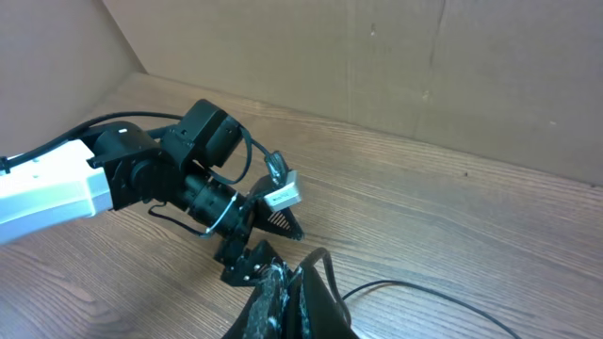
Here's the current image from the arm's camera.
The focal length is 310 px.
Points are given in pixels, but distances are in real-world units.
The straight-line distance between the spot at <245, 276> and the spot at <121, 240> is sixteen inches.
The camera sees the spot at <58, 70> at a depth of thirty-one inches.
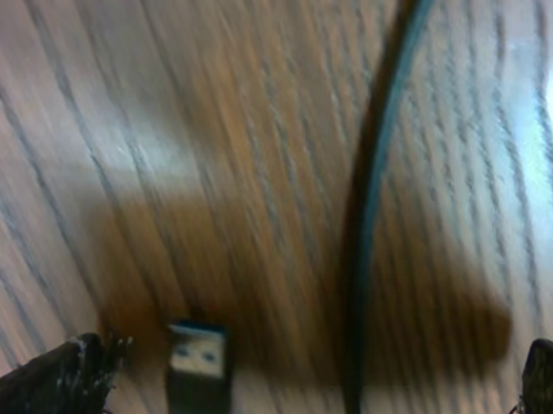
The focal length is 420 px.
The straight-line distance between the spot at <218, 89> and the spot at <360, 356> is three inches.
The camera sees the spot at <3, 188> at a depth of four inches.
